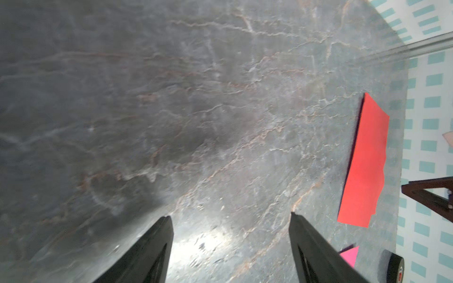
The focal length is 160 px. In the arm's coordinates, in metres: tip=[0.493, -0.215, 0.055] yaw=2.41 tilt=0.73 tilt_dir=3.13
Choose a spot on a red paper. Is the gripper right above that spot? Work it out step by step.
Red paper: at (364, 186)
Spot straight below the gripper: (203, 205)
Error right in the picture ≈ 0.327 m
Error up in the picture ≈ -0.041 m, ignoring height (the point only appears above the landing spot because of the viewpoint)
Picture right, in the arm's axes = (cos(yaw), sin(yaw)) = (cos(2.41), sin(2.41)) = (-0.744, 0.668)
Picture up, in the arm's axes = (-sin(yaw), cos(yaw)) = (-0.668, -0.744)
Move = error right × picture right + error up × picture up = 0.327 × (-0.744, 0.668) + (-0.041) × (-0.668, -0.744) = (-0.216, 0.249) m
New position = tip + move = (0.493, -0.215) + (-0.216, 0.249) = (0.277, 0.034) m
Distance to move = √((-0.216)² + 0.249²) = 0.330 m
Lined up (within 0.02 m)? 0.330 ≥ 0.02, so no
